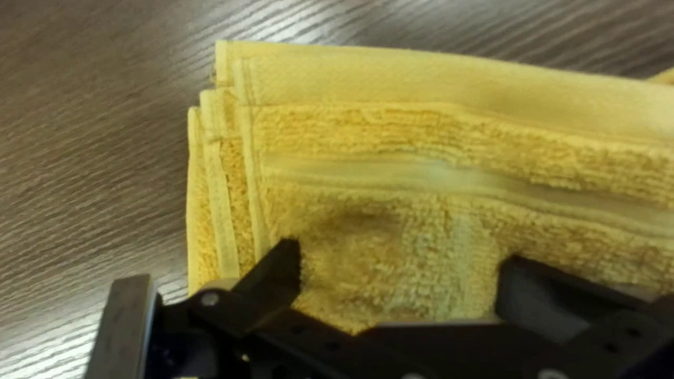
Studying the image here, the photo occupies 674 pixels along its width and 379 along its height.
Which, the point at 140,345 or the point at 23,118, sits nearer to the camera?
the point at 140,345

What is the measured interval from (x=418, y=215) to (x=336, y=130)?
1.64 inches

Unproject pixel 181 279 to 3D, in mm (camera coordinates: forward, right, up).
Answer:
(166, -66, -39)

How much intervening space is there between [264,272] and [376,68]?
7.7cm

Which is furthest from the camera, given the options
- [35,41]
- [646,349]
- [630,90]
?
[35,41]

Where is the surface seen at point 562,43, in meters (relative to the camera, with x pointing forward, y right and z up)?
(0.122, 0.071, 0.046)

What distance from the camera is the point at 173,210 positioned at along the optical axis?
161mm

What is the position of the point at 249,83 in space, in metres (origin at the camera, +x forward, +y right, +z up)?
(0.139, -0.031, 0.038)

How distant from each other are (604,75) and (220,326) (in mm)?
133

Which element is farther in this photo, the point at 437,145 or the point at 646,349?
the point at 437,145

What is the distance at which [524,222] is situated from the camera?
13.1 centimetres

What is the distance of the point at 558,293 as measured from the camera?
0.377 ft

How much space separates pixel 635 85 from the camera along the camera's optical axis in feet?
0.383

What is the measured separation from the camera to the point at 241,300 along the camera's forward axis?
10.1 cm

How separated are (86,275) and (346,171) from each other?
0.434ft

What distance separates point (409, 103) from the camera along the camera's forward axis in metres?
0.132

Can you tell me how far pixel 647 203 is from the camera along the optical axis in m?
0.123

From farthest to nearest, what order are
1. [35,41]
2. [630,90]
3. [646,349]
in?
[35,41], [630,90], [646,349]

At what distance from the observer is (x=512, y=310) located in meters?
0.130

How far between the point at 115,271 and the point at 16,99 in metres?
0.087

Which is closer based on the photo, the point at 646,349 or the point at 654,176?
the point at 646,349

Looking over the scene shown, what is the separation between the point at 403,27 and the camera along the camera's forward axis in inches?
5.13
